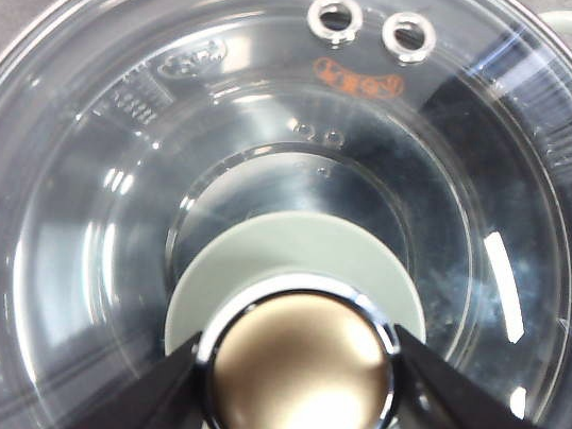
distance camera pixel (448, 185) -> About 25.1 cm
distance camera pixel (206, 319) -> About 13.3 cm
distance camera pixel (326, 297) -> About 10.7 cm
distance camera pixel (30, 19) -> About 30.7 cm
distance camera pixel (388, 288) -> About 13.4 cm
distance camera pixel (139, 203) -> About 24.4 cm
